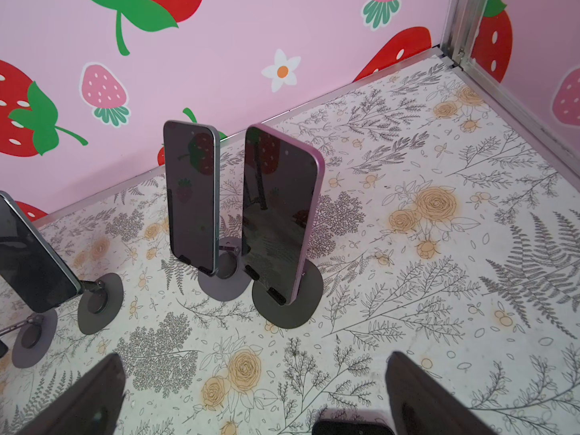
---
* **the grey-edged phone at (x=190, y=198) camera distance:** 26.7 cm.
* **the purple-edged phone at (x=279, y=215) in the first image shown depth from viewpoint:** 21.4 cm.
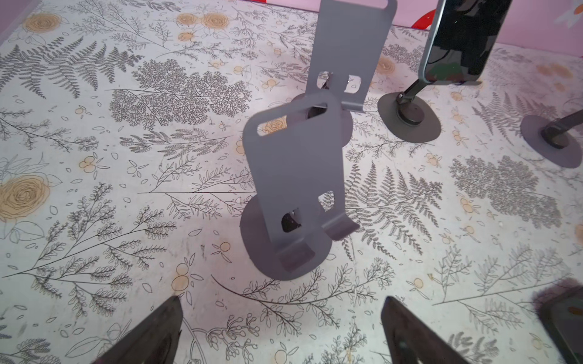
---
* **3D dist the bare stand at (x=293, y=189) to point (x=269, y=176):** 1.8 cm.
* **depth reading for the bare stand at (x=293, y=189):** 11.9 cm.
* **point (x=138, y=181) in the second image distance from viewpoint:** 19.5 cm.
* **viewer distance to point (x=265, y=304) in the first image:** 32.2 cm.
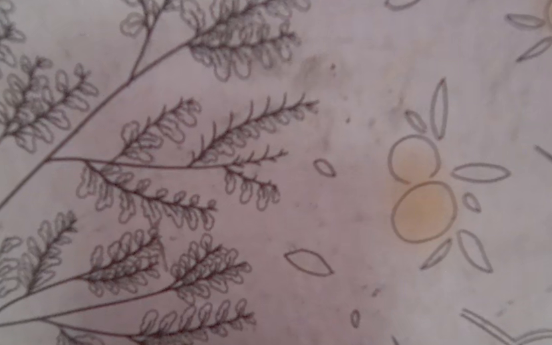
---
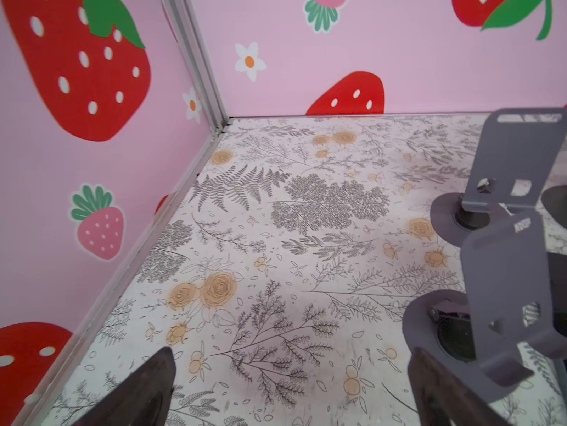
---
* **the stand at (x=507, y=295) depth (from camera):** 13.5 cm.
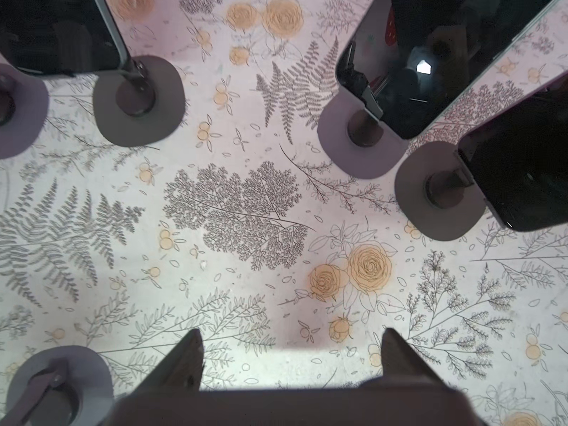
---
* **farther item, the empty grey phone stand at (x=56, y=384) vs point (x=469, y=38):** The empty grey phone stand at (x=56, y=384).
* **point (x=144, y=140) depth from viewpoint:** 22.0 cm.
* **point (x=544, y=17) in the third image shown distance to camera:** 9.5 cm.
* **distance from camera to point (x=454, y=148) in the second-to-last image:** 34.9 cm.
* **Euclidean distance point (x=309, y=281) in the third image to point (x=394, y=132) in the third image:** 3.2 cm.
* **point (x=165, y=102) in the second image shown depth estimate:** 23.6 cm.
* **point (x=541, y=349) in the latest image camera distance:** 20.2 cm.
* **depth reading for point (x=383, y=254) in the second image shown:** 19.4 cm.
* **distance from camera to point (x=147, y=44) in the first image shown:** 35.6 cm.
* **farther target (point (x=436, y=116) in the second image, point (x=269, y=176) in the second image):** Point (x=436, y=116) in the second image.
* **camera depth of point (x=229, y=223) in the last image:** 21.4 cm.
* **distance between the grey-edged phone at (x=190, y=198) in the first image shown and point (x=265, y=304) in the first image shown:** 14.8 cm.
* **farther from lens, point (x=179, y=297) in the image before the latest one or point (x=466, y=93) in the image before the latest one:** Point (x=466, y=93) in the image before the latest one.
